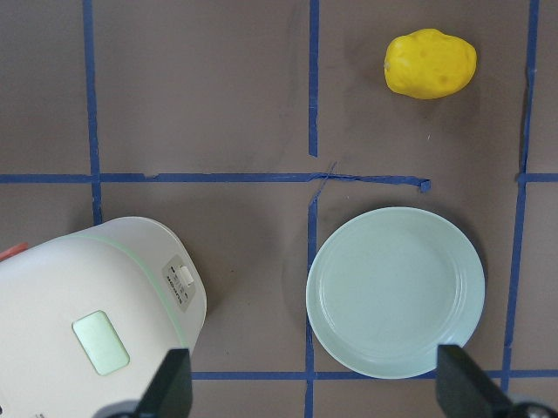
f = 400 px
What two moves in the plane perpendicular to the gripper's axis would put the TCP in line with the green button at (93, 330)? Shift 5.7 inches to the left and 1.5 inches down.
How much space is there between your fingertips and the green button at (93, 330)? 7.6 inches away.
